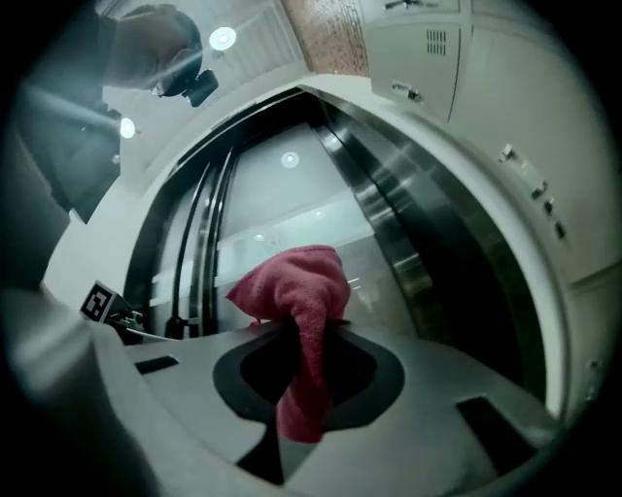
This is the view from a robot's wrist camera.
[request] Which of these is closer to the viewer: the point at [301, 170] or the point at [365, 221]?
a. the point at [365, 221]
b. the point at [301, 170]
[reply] a
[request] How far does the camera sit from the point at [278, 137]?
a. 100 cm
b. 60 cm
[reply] a
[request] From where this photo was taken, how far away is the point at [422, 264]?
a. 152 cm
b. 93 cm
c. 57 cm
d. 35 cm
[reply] d
